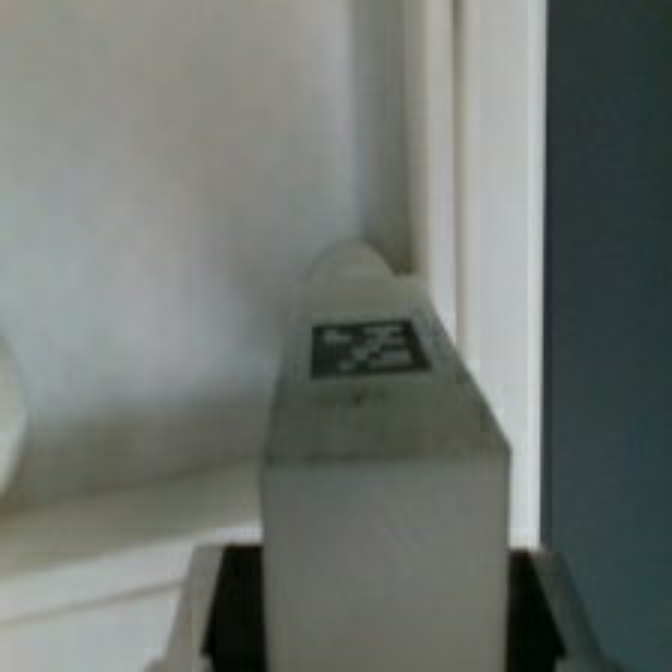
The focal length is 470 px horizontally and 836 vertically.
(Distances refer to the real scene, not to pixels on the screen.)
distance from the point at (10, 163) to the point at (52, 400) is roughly 40 mm
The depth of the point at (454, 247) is 121 mm.
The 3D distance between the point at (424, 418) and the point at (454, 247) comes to 63 mm.
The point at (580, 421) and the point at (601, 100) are 59 mm apart.
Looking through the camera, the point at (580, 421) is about 160 mm away.
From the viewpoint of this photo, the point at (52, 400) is 144 mm away.
